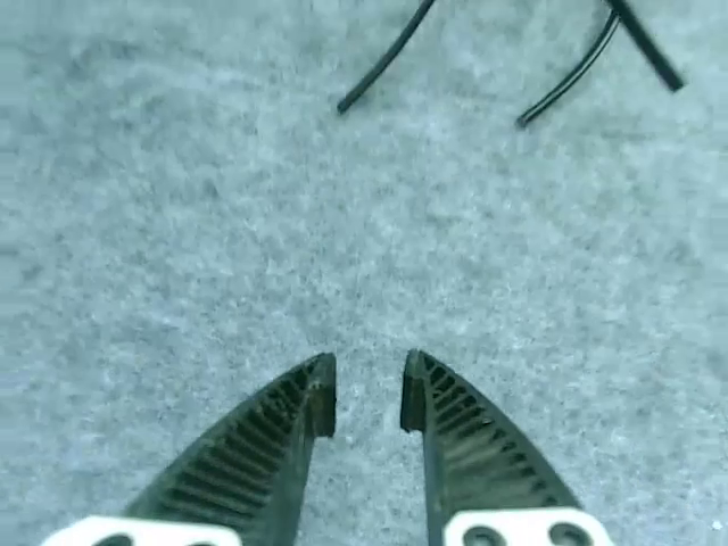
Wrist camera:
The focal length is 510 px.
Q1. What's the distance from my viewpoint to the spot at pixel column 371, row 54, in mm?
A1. 182 millimeters

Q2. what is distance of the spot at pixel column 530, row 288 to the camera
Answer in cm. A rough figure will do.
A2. 17 centimeters

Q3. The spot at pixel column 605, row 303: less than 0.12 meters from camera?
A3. no

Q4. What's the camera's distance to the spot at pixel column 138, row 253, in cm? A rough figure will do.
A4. 16 centimeters

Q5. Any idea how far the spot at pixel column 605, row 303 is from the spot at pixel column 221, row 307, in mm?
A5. 122 millimeters

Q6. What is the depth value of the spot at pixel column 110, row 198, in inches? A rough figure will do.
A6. 6 inches

